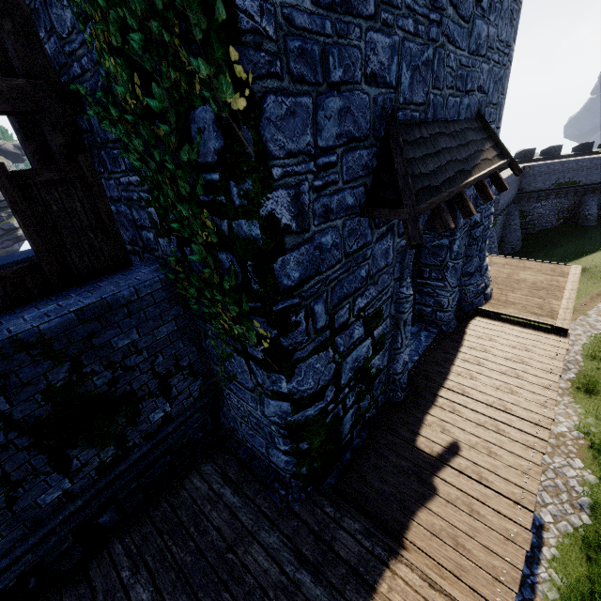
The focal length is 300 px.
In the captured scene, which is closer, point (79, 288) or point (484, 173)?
point (79, 288)

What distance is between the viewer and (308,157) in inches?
129

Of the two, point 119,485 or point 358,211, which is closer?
point 358,211

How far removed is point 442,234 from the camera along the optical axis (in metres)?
8.04

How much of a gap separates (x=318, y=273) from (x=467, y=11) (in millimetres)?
5660

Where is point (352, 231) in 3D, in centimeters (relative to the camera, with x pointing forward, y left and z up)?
(427, -74, 98)

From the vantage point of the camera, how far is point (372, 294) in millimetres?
5199

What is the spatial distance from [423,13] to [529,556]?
13.4 meters

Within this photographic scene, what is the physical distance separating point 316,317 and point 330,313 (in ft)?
0.99

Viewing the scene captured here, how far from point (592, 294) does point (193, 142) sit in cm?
2799

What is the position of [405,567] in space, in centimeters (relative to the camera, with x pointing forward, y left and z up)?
(428, -149, -380)

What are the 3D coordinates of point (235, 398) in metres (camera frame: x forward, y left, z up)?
(5.40, 1.17, -1.76)

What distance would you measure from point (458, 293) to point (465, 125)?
5.08 m

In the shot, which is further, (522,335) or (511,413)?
(522,335)

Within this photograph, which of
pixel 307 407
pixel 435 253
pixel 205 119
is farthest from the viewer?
pixel 435 253

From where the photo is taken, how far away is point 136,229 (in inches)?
203

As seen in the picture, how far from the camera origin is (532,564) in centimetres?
866

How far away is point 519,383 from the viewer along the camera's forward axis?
711cm

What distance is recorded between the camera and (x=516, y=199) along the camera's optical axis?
31828 millimetres

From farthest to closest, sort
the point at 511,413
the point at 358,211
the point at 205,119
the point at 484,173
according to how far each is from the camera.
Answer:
1. the point at 511,413
2. the point at 484,173
3. the point at 358,211
4. the point at 205,119

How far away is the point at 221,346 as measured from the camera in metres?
4.85

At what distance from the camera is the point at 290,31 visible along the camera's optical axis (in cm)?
272

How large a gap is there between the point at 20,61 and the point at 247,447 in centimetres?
700
